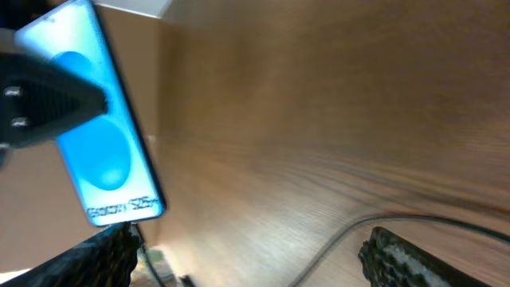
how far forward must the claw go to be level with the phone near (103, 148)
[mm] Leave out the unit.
92
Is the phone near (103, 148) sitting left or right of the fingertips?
left
